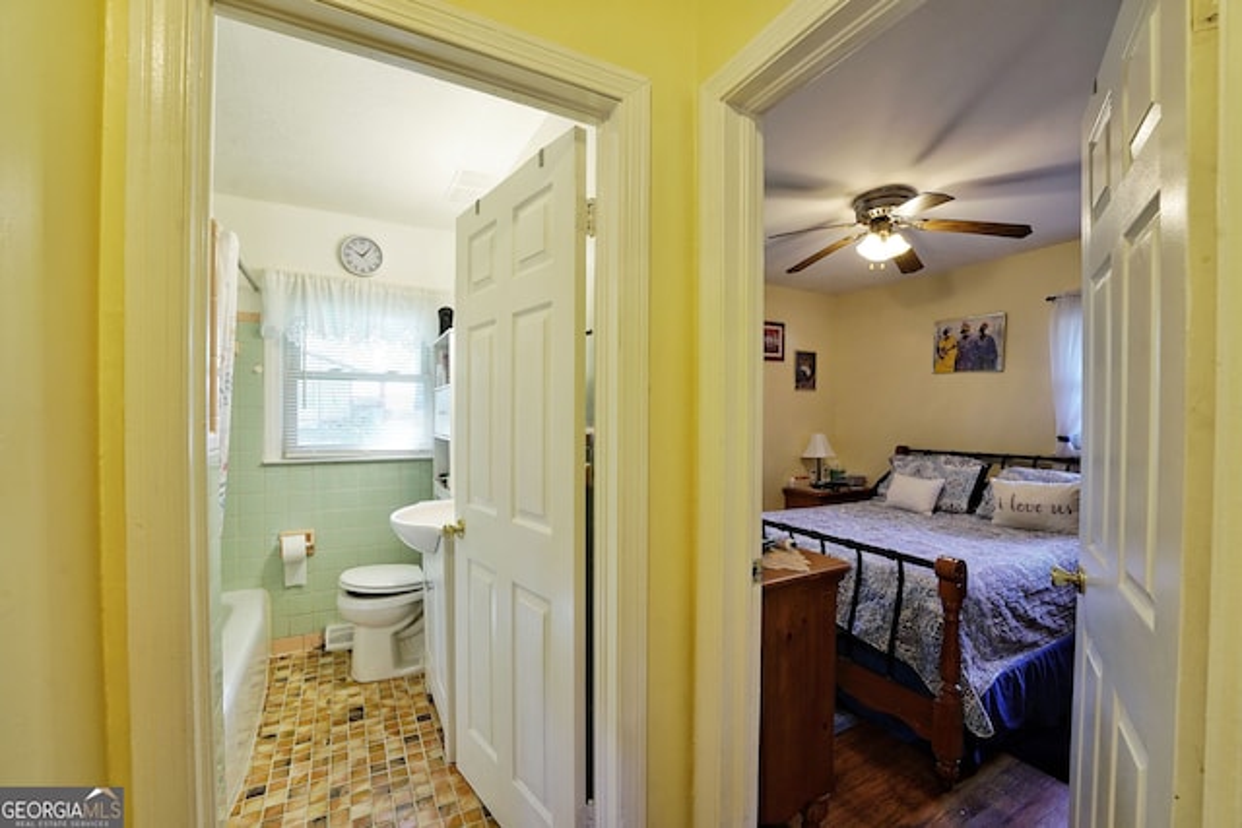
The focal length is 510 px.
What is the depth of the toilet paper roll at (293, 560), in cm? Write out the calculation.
Endpoints: (292, 533), (297, 587)
Physical size ~ 29.3 cm
Apparent size = sqrt((297 - 292)**2 + (587 - 533)**2) = 54 px
Distance = focal length * physical size / apparent size = 510 * 29.3 / 54 = 276.7 cm
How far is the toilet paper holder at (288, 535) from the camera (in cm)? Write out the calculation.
Endpoints: (278, 542), (315, 542)
Physical size ~ 20.6 cm
Apparent size = 315 - 278 = 37 px
Distance = focal length * physical size / apparent size = 510 * 20.6 / 37 = 283.9 cm
